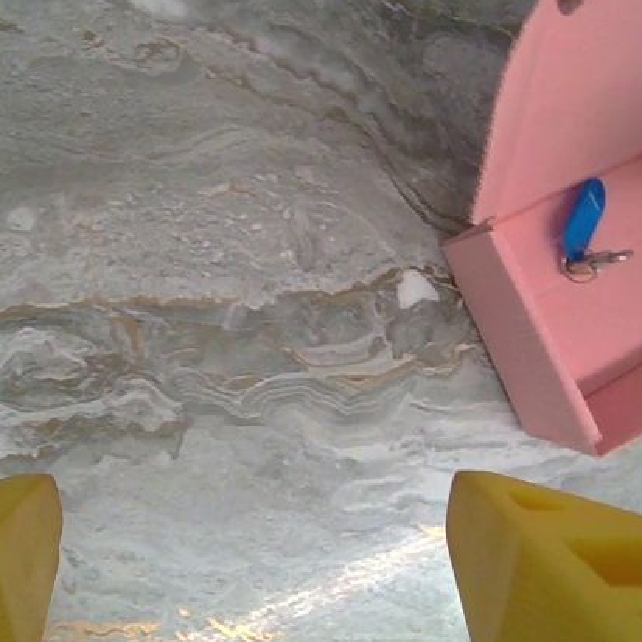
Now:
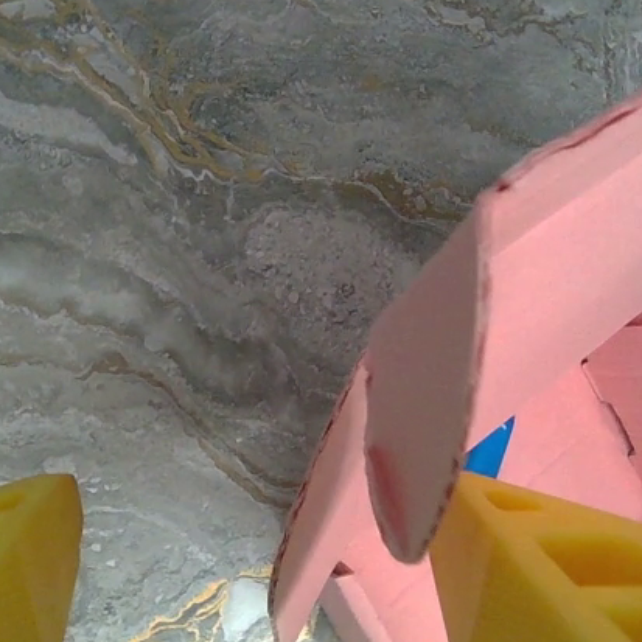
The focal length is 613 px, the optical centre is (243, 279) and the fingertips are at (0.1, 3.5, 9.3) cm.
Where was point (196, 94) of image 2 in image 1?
out of view
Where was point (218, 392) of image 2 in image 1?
[402, 146]
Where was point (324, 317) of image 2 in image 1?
[472, 112]
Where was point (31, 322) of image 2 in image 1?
[291, 81]
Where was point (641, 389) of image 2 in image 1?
out of view
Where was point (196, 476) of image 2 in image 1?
[386, 197]
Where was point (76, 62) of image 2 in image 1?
out of view
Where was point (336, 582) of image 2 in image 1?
[489, 234]
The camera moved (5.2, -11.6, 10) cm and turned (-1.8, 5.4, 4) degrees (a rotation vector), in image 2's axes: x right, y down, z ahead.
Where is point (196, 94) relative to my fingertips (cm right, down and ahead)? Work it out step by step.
Match in image 1: out of view, so can't triangulate
Depth by eye ≈ 20.8 cm
Right of the camera = (x − centre x) × depth / focal length = (196 − 243) × 20.8 / 613 = -1.6 cm
Down from the camera = (y − centre y) × depth / focal length = (94 − 279) × 20.8 / 613 = -6.3 cm
Offset = (right, down, depth) − fingertips = (-1.6, -6.3, 20.8) − (0.1, 3.5, 9.3) = (-1.7, -9.8, 11.5) cm
Between the fingers? no
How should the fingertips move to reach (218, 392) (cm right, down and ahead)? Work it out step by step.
Match in image 1: (402, 146)
Lens distortion: small
Corrected for the turn = (402, 146) rotated by (1.8, -5.4, -4) degrees = (332, 120)
Parallax in y = 120 − 392 = -272 px
Pixels from centre = 120 − 279 = -159 px
Depth = (focal length × move down − pixels from centre × move ahead) / parallax = (613 × (-11.6) − (-159) × 10) / (-272) = (-7110.8 − (-1590)) / (-272) = -5520.8 / (-272) = 20.3 cm
Right of the camera = (x − centre x) × depth / focal length = (218 − 243) × 20.3 / 613 = -0.8 cm
Down from the camera = (y − centre y) × depth / focal length = (392 − 279) × 20.3 / 613 = 3.7 cm
Offset = (right, down, depth) − fingertips = (-0.8, 3.7, 20.3) − (0.1, 3.5, 9.3) = (-0.9, 0.2, 11.0) cm
Between the fingers? no
